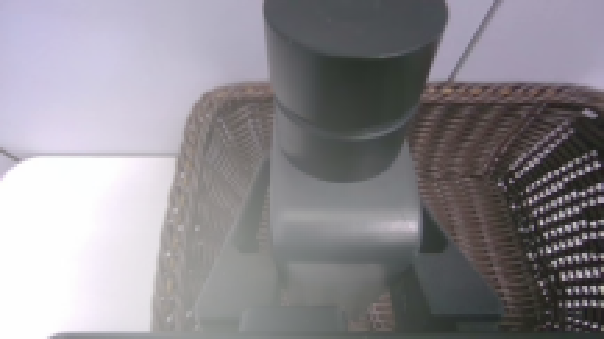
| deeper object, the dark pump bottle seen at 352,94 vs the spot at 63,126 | The spot at 63,126. |
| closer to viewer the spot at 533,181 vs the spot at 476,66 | The spot at 476,66. |
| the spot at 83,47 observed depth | 7.9 inches. |
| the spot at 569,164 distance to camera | 9.0 inches. |
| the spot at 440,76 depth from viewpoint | 8.9 inches. |
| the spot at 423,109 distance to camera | 8.8 inches. |
